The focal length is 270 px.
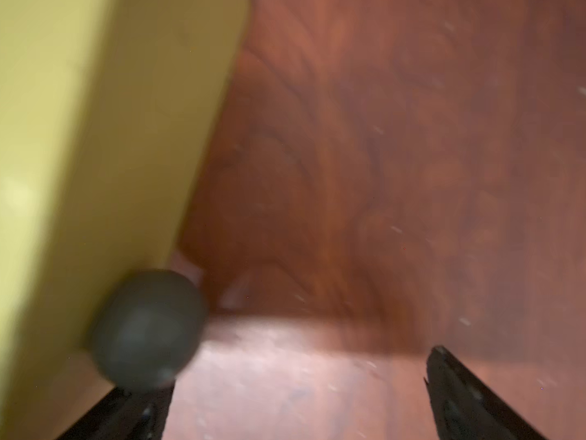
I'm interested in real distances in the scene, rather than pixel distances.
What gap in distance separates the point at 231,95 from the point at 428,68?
6.6 cm

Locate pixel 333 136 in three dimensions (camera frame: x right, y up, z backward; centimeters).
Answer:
(1.4, 2.7, -9.3)

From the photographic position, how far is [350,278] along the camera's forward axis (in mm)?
101

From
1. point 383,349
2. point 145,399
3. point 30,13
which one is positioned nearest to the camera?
point 30,13

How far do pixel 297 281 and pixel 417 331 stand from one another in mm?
48

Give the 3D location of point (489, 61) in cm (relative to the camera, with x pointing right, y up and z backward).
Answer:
(6.4, 4.8, -8.5)

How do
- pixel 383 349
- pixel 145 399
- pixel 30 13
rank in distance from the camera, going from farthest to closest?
pixel 383 349, pixel 145 399, pixel 30 13

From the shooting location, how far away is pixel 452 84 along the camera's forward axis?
0.087m

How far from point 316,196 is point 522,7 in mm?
86

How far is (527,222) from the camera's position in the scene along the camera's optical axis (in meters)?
0.093

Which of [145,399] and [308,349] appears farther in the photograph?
[308,349]

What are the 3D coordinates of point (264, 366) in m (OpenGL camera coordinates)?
(-0.011, -0.053, -0.110)

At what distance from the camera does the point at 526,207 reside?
0.302 ft

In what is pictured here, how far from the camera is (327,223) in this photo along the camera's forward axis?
0.321ft

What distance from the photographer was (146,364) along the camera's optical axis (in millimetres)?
64

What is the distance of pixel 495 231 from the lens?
0.309 feet

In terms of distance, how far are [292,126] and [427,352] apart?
3.65 inches

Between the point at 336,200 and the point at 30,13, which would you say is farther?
the point at 336,200

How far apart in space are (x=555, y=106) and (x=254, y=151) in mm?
101

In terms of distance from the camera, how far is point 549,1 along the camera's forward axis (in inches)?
3.18

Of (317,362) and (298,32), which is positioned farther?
(317,362)

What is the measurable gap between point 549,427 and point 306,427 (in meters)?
0.094

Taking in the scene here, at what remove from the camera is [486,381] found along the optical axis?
104 mm
